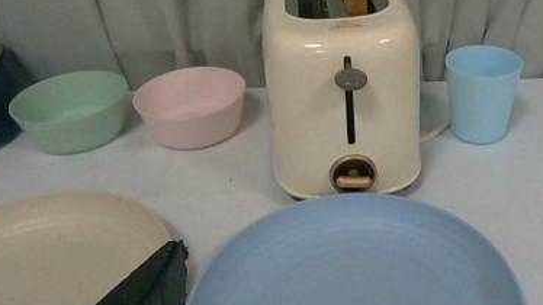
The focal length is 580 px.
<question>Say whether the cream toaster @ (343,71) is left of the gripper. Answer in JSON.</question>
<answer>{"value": true}</answer>
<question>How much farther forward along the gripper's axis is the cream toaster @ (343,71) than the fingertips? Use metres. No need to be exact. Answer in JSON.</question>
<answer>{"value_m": 0.31}</answer>
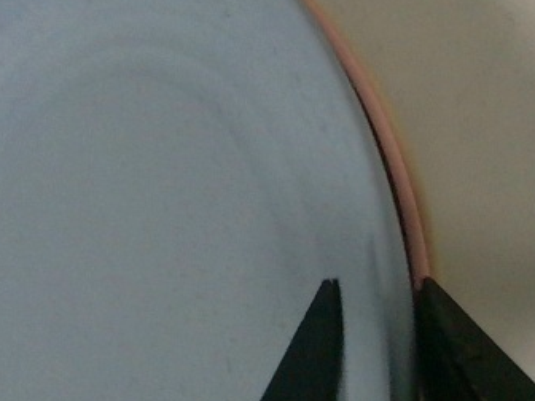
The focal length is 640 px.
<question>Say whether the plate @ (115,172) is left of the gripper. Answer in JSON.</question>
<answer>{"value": true}</answer>
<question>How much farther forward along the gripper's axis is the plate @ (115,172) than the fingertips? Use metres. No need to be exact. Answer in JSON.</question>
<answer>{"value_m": 0.07}</answer>
